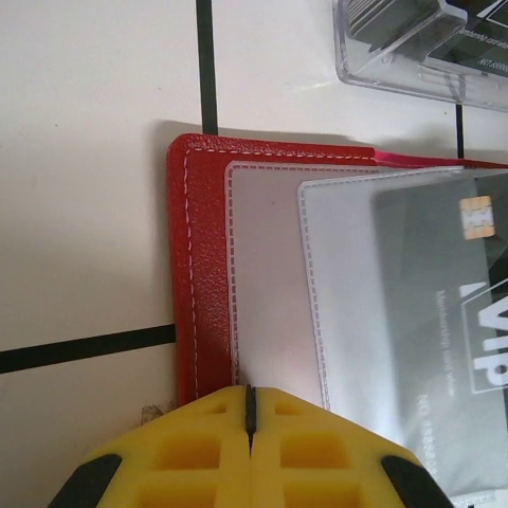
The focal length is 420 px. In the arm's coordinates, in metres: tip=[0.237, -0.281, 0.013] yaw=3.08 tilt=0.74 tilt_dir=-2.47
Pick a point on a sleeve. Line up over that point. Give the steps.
Sleeve: at (481, 307)
Going straight down, the gripper lands at: (233, 399)
Gap right in the picture: about 0.063 m
Gap up in the picture: about 0.020 m
Picture right, in the arm's axes = (cos(yaw), sin(yaw)) = (cos(3.08), sin(3.08)) = (-0.998, 0.062)
Picture up, in the arm's axes = (-sin(yaw), cos(yaw)) = (-0.062, -0.998)
Move = gap right * picture right + gap up * picture up = 0.063 * (-0.998, 0.062) + 0.020 * (-0.062, -0.998) = (-0.064, -0.016) m
Goal = tip + move = (0.237, -0.281) + (-0.064, -0.016) = (0.173, -0.297) m
Distance to move = sqrt((-0.064)^2 + (-0.016)^2) = 0.066 m
Lined up before moving (within 0.02 m)? 0.066 >= 0.02, so no
